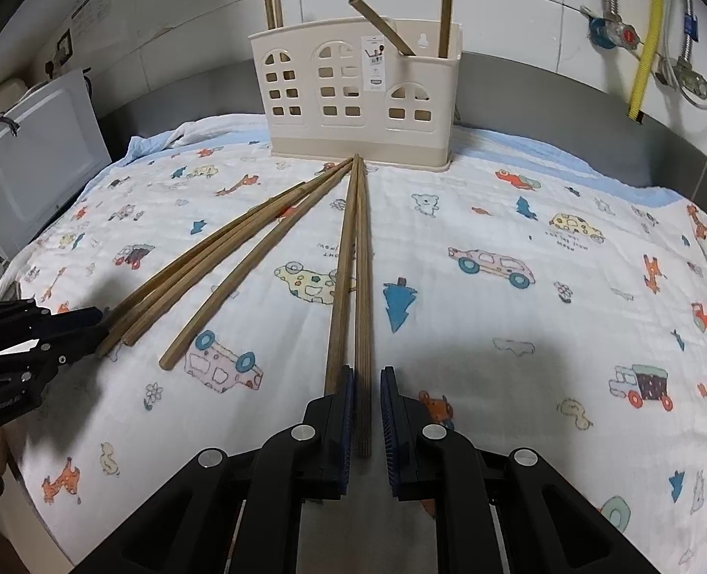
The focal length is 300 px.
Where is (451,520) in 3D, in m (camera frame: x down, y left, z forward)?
(0.047, -0.019, 0.044)

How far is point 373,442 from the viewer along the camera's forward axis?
0.108m

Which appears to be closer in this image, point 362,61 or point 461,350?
point 461,350

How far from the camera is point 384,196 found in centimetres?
22.5

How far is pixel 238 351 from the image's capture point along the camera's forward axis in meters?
0.141

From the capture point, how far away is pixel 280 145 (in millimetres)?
293

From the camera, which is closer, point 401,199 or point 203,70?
point 401,199

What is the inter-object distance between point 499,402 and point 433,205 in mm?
150

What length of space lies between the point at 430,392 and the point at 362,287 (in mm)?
65

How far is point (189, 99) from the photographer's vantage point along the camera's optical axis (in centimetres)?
36.4

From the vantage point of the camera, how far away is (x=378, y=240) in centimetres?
18.9

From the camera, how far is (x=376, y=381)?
126 millimetres

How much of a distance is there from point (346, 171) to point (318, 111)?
6.9 centimetres

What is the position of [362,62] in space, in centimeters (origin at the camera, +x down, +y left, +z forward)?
(-18.5, -0.6, 19.6)

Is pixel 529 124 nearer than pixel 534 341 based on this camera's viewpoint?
No

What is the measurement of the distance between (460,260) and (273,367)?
4.80 inches

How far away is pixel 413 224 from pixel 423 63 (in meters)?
0.136

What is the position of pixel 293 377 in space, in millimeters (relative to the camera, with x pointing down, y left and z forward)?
(41, 27, 130)

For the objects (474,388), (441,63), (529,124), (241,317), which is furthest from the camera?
(529,124)

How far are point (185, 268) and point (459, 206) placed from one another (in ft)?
0.671

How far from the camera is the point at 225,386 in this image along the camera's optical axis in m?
0.128

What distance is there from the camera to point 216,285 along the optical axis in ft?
0.570

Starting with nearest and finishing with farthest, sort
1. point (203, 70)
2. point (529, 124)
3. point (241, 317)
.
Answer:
1. point (241, 317)
2. point (529, 124)
3. point (203, 70)
